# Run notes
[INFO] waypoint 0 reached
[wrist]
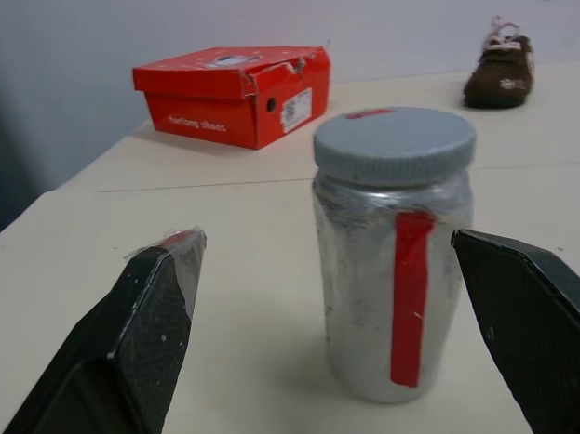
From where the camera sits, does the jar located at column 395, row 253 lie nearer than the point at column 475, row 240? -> No.
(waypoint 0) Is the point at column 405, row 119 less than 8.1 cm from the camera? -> No.
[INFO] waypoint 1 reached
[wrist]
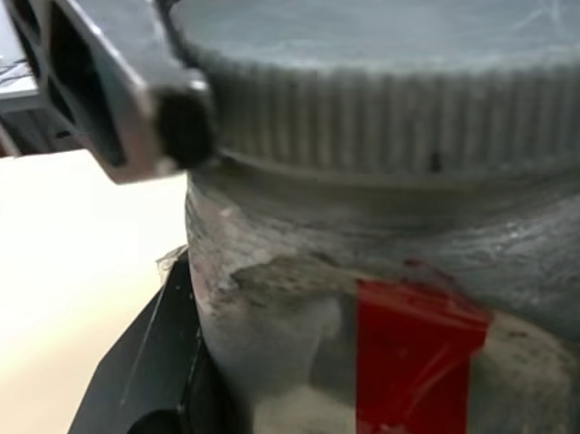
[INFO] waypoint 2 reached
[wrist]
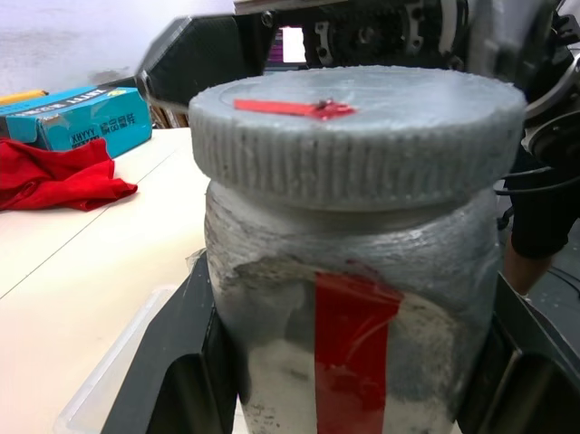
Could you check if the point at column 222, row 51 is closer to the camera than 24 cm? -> Yes.
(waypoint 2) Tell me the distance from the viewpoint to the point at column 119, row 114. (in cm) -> 69.8 cm.
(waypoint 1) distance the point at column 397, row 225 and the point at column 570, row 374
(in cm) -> 2.4 cm.
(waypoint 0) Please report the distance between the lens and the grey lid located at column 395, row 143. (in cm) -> 10.6 cm.
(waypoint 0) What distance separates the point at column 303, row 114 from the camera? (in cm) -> 47.6 cm.
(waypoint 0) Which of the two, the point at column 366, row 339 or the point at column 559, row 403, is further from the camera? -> The point at column 366, row 339.
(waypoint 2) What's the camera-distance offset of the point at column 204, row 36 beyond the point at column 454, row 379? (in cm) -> 4.0 cm.
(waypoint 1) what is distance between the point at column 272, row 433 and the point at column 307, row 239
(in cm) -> 2.5 cm.
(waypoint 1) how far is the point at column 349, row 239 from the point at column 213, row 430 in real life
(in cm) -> 3.1 cm.
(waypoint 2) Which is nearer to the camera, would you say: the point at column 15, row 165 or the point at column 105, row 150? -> The point at column 15, row 165.
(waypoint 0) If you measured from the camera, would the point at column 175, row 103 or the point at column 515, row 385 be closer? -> The point at column 515, row 385.
